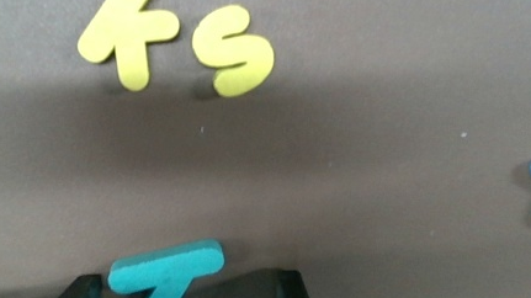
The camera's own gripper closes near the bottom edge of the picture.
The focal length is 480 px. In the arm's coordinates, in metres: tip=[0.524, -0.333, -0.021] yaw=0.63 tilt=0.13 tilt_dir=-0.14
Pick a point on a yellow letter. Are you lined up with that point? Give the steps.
Yellow letter: at (244, 57)
Spot straight below the gripper: (187, 292)
Offset right in the image ≈ 0.019 m
Offset up in the image ≈ 0.082 m
Image right, in the arm's axes = (cos(yaw), sin(yaw)) = (cos(0.63), sin(0.63)) = (0.808, 0.589)
Image up, in the arm's axes = (-sin(yaw), cos(yaw)) = (-0.589, 0.808)
Move = offset right × image right + offset up × image up = 0.019 × (0.808, 0.589) + 0.082 × (-0.589, 0.808) = (-0.033, 0.077) m
Target = tip + move = (0.524, -0.333) + (-0.033, 0.077) = (0.491, -0.256) m
Distance to move = √((-0.033)² + 0.077²) = 0.084 m
Lined up (within 0.02 m)? 0.084 ≥ 0.02, so no
